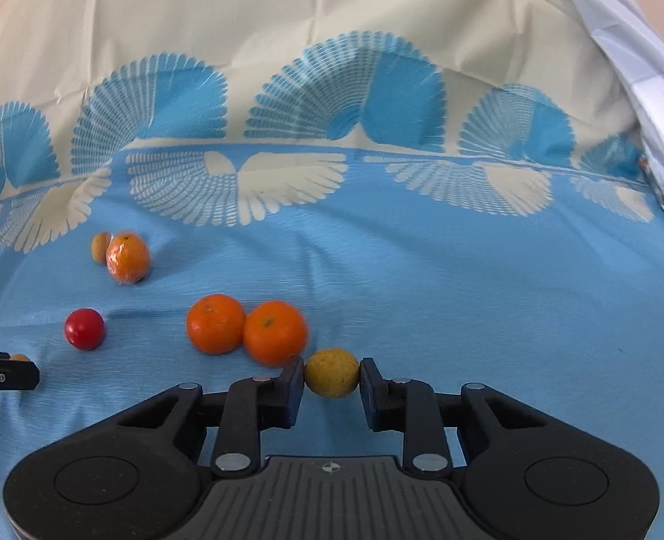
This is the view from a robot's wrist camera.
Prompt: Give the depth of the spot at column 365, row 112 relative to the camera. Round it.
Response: The spot at column 365, row 112 sits about 39 cm away.

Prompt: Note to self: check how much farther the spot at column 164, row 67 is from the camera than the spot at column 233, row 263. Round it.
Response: 9 cm, approximately.

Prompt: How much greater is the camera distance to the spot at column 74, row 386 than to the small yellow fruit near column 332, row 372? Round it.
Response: 3 cm more distance.

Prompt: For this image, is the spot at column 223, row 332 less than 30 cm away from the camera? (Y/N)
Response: Y.

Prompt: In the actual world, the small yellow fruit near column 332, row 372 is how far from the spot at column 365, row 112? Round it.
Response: 36 cm or so.

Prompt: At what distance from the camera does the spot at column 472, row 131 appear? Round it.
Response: Roughly 44 cm from the viewpoint.

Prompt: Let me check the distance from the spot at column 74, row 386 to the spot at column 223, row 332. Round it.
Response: Close to 11 cm.

